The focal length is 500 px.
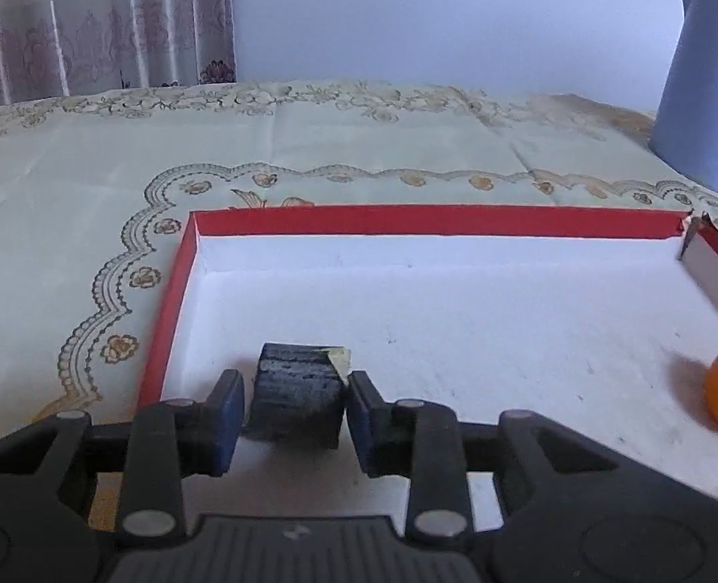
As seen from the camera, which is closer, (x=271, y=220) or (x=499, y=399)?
(x=499, y=399)

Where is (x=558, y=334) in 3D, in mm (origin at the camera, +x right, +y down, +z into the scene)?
(97, 22, 229)

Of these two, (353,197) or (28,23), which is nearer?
(353,197)

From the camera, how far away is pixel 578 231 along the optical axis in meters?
0.267

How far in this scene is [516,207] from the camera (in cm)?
25.4

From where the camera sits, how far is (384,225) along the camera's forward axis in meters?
0.246

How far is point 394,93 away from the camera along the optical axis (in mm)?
509

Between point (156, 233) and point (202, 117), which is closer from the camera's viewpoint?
point (156, 233)

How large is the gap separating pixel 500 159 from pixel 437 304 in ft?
0.691

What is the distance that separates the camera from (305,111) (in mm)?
441

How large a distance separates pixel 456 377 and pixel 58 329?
0.182 m

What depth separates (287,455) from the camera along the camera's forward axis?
0.167 meters

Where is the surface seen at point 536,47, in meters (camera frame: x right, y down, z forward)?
(0.400, -0.518, 0.941)

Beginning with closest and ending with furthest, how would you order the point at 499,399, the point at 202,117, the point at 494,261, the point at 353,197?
the point at 499,399 → the point at 494,261 → the point at 353,197 → the point at 202,117

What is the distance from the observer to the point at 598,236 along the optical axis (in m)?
0.270

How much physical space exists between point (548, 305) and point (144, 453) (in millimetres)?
215

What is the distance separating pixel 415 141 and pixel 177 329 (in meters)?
0.289

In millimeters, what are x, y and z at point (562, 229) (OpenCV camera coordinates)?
(116, -33, 264)

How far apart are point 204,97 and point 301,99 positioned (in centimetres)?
10.3

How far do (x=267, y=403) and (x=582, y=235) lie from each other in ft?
0.684

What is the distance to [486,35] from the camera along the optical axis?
37.61 inches

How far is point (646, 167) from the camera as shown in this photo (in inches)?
16.77

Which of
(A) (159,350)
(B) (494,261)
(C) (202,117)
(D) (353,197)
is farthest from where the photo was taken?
(C) (202,117)
